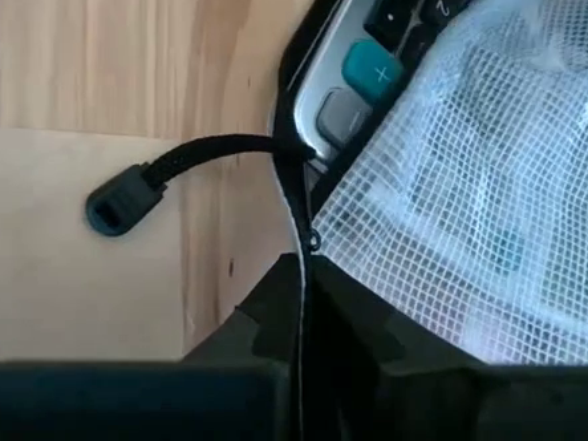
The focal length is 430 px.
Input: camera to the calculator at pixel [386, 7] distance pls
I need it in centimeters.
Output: The calculator at pixel [386, 7] sits about 13.3 centimeters away.
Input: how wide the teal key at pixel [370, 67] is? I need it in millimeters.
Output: Roughly 17 millimeters.
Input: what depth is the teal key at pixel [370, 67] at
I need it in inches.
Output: The teal key at pixel [370, 67] sits about 5.1 inches away.
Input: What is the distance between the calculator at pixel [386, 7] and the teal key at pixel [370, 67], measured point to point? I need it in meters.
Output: I get 0.020 meters.
